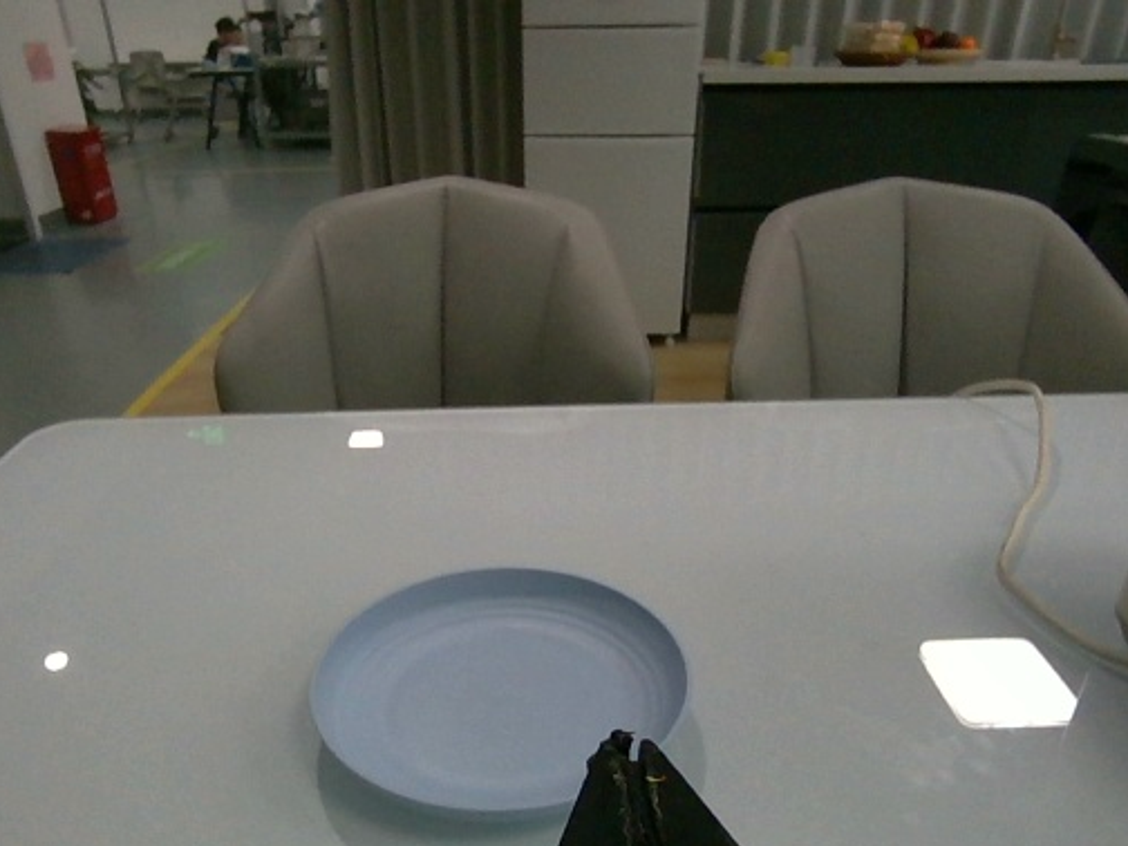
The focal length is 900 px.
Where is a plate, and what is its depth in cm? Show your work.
Location: (471, 692)
Edge pixels: (312, 692), (685, 692)
Span in pixels = 685 − 312 = 373 px
True span ≈ 19.3 cm
Distance from the camera = focal length × true span / span in pixels = 900 × 19.3 / 373 = 46.6 cm
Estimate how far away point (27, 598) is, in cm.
59.5
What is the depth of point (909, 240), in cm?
102.1
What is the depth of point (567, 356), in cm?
96.9
